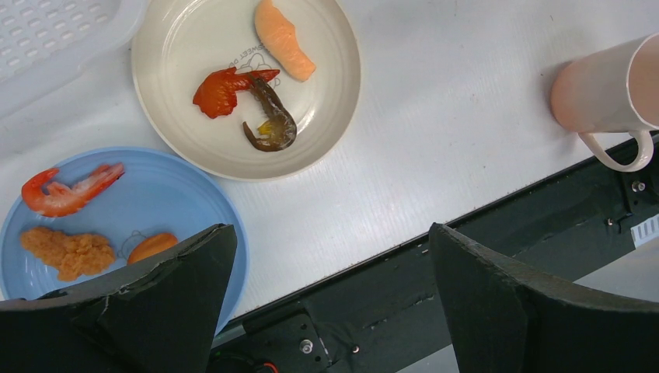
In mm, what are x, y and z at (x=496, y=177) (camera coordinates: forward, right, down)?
(380, 184, -14)

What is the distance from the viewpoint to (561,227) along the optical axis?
1.325 feet

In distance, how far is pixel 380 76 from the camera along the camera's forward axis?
1.129 feet

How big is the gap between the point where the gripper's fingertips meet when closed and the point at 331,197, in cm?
19.7

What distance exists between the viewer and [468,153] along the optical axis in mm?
371

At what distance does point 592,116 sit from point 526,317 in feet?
1.192

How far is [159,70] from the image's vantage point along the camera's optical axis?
295 millimetres

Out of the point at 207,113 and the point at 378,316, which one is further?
the point at 378,316

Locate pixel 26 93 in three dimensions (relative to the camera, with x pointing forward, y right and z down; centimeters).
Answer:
(19.9, -18.4, -5.8)

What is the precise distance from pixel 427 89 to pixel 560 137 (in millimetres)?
177

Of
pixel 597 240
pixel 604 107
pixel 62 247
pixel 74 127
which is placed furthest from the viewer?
pixel 597 240

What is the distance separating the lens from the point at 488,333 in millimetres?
92

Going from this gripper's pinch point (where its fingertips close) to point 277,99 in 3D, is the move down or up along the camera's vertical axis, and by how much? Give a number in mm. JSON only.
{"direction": "up", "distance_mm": 102}

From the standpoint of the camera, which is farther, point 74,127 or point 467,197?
point 467,197

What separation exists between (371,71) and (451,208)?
6.76 inches

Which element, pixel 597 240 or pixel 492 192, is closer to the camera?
pixel 492 192

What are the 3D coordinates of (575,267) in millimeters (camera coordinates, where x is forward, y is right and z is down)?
(412, 299, 96)

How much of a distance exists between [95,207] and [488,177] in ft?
1.301

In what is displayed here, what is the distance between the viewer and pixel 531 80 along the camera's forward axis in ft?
1.240

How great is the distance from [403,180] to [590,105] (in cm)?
20.1

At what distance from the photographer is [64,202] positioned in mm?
279

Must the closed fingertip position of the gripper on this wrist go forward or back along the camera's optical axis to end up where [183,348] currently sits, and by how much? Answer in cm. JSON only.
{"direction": "back", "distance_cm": 4.9}

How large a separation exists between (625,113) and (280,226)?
1.122 ft

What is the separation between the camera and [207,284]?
119mm

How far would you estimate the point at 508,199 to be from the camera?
0.389m

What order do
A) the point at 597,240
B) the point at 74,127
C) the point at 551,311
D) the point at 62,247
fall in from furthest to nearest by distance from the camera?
the point at 597,240 > the point at 74,127 > the point at 62,247 > the point at 551,311

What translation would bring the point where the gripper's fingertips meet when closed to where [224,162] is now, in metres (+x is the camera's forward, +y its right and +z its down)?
(0.163, -0.099, -0.044)
